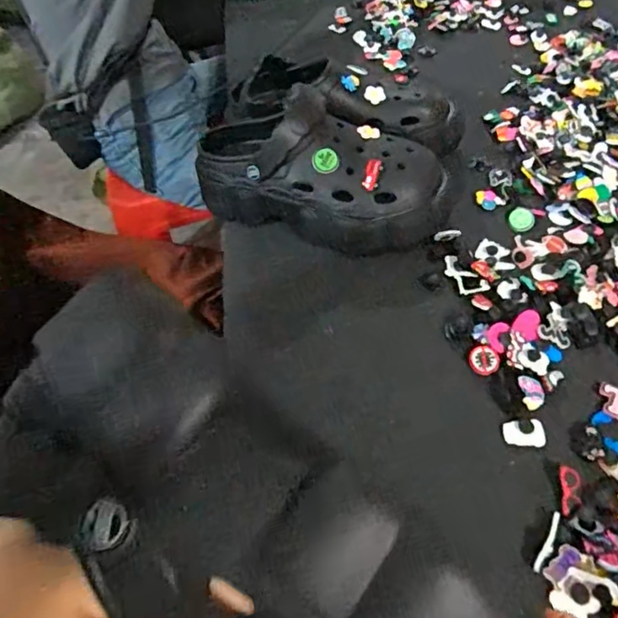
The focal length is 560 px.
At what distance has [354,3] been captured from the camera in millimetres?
952

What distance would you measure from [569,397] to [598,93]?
415 millimetres

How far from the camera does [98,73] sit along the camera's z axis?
37.83 inches

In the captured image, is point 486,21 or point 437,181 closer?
point 437,181

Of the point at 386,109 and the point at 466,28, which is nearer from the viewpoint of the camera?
the point at 386,109

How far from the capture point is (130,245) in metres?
1.008

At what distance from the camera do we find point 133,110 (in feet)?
3.223

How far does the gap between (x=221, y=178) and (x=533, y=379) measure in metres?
0.367

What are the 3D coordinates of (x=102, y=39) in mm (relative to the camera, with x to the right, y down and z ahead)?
(-350, -461, 925)

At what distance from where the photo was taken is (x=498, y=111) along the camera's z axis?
2.232ft

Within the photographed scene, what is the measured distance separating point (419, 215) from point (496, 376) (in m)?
0.170

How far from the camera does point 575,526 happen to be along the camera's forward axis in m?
0.394

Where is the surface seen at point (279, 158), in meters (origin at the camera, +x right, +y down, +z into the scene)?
(-0.028, -0.151, 0.546)

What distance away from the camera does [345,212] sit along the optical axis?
0.548 metres

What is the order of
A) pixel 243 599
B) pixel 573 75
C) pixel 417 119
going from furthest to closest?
pixel 573 75 → pixel 417 119 → pixel 243 599

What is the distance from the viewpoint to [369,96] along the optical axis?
1.975 ft

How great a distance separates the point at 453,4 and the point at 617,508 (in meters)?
0.795

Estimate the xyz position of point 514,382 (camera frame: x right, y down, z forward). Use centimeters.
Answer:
(16.7, 5.7, 45.7)

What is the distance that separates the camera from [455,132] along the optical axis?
62.4cm

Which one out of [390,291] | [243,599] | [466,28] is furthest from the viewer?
[466,28]

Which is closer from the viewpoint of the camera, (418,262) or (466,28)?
(418,262)

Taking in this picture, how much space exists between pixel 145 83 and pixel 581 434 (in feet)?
2.990

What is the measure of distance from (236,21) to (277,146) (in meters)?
0.665
